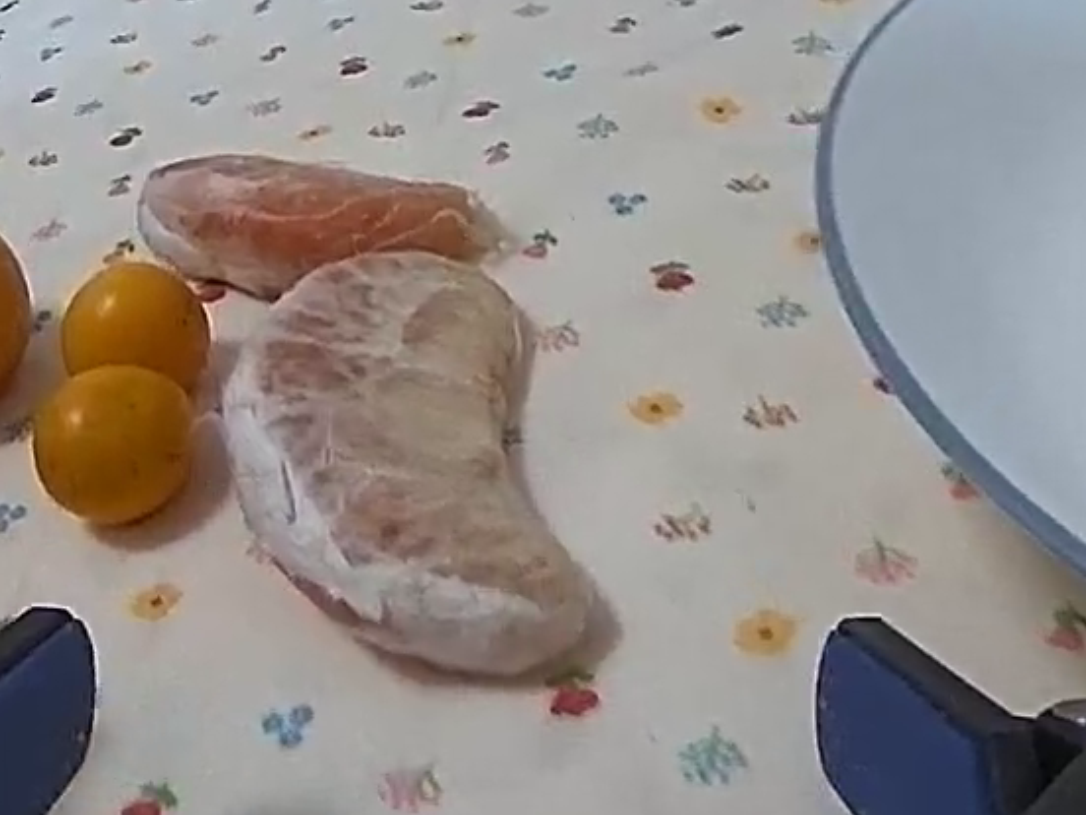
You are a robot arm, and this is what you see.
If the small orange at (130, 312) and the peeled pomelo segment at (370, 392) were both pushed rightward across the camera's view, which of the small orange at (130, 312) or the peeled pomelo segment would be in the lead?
the peeled pomelo segment

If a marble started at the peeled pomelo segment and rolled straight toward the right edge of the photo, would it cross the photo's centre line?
yes

